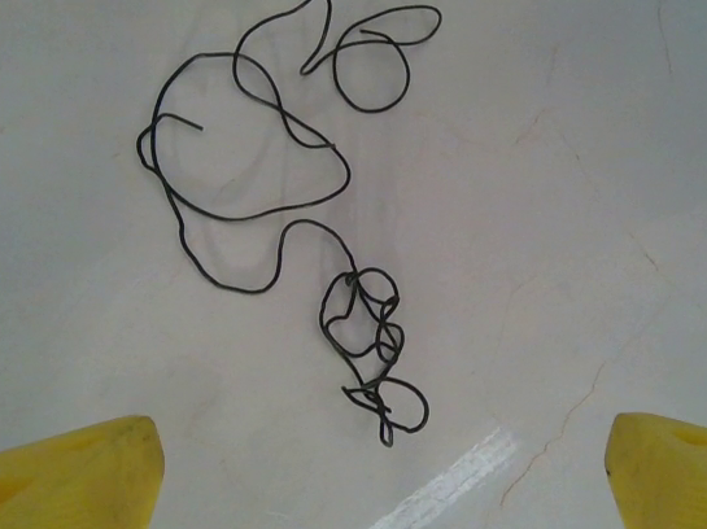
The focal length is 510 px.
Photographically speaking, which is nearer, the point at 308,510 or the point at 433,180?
the point at 308,510

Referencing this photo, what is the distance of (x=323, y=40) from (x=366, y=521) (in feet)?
0.756

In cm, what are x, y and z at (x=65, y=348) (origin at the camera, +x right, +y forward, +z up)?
(-10.8, 19.5, -3.1)

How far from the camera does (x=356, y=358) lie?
228 mm

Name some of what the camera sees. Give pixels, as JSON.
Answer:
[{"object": "cables", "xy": [372, 329]}]

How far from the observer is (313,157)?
246 millimetres

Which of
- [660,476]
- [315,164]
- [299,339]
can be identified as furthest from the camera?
[315,164]

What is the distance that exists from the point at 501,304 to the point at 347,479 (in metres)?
0.113

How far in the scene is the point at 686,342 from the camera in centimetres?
29.1

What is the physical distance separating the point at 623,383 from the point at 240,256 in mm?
212

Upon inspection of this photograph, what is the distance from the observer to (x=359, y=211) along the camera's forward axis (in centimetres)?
24.6

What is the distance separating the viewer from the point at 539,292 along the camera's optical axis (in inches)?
10.53

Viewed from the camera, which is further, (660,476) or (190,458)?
(190,458)

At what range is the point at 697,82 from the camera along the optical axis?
35.6 cm

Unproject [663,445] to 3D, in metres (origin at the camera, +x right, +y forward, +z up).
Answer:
(0.047, 0.076, -0.028)

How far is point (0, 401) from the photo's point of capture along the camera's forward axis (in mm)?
185

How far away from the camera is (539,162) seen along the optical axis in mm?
289

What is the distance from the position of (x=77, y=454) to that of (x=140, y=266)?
0.142m
